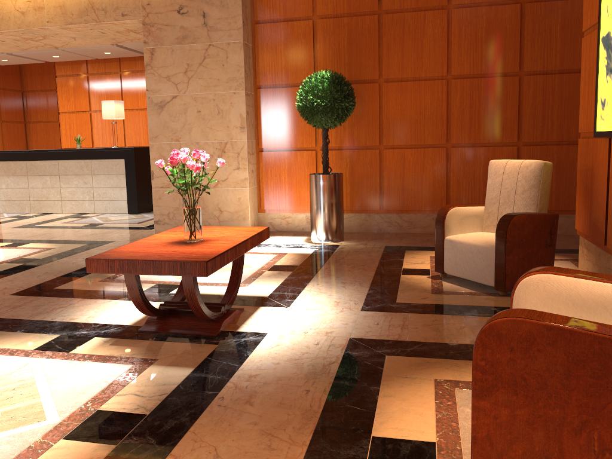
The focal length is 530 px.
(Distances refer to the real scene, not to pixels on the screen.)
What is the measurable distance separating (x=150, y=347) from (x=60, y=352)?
50 cm

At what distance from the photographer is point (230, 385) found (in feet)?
8.30

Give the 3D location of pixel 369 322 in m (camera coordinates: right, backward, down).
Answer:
(0.40, -3.36, 0.72)

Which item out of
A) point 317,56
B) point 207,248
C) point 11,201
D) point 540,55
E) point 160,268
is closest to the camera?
point 160,268

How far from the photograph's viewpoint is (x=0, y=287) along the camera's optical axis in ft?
14.6

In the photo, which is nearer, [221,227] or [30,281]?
[221,227]

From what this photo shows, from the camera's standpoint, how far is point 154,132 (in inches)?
268

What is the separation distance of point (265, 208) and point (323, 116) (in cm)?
167

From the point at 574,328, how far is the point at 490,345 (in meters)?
0.25

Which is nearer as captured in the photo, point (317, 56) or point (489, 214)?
point (489, 214)

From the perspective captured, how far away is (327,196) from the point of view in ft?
19.6

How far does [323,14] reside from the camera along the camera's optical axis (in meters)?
6.47

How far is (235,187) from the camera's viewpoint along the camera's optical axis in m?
6.66

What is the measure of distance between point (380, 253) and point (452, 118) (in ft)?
6.62

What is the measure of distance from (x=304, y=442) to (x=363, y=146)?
4.90m

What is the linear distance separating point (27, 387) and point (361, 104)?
493 cm

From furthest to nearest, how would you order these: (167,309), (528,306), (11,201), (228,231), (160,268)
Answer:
(11,201) > (228,231) > (167,309) > (160,268) > (528,306)

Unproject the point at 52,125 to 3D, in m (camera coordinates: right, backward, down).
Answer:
(-6.57, -13.75, -2.16)

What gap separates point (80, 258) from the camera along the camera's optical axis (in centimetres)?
556

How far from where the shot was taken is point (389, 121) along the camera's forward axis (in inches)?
254

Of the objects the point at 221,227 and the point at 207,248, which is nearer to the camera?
the point at 207,248

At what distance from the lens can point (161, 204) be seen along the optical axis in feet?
22.7

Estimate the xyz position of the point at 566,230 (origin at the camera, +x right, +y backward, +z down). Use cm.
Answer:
(305, -621, 27)
